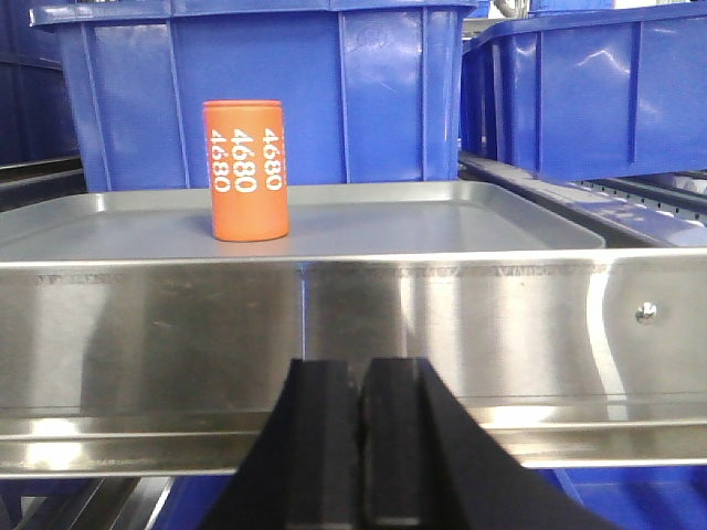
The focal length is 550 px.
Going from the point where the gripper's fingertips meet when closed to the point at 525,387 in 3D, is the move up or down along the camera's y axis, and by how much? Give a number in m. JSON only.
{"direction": "down", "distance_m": 0.024}

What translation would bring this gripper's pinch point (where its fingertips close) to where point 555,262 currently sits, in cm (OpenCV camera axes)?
(7.0, -2.5, 7.0)

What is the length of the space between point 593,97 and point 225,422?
531 millimetres

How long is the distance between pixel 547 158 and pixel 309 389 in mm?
565

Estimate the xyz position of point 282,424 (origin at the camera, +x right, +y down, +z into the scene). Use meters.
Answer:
(-0.012, 0.031, 0.095)

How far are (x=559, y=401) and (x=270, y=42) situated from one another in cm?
36.1

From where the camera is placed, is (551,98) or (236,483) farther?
(551,98)

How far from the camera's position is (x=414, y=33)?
1.470 ft

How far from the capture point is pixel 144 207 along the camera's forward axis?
46.2 cm

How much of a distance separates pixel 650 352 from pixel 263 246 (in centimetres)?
20.4

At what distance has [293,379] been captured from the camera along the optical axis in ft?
0.366

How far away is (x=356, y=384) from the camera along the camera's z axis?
0.335 feet

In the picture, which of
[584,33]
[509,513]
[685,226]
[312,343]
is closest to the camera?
[509,513]

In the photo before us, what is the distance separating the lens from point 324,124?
18.63 inches

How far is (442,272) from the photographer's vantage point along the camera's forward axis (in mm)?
202

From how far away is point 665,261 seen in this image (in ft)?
0.655

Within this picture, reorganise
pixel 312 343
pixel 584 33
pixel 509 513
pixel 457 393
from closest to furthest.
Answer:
pixel 509 513 < pixel 457 393 < pixel 312 343 < pixel 584 33

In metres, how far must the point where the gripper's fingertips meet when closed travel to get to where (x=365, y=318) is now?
0.101

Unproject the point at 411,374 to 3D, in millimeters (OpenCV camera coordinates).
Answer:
(12, 26, 111)

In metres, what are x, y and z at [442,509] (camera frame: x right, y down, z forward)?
(0.013, 0.039, 0.081)

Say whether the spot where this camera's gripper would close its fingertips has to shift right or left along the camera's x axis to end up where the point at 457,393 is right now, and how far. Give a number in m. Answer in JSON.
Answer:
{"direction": "right", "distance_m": 0.038}

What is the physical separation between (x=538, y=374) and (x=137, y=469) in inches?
6.46

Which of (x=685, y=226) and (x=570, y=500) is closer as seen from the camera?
(x=570, y=500)

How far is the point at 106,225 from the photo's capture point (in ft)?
1.310

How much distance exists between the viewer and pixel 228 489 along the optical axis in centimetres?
8.0

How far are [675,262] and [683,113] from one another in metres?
0.471

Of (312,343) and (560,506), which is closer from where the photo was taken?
(560,506)
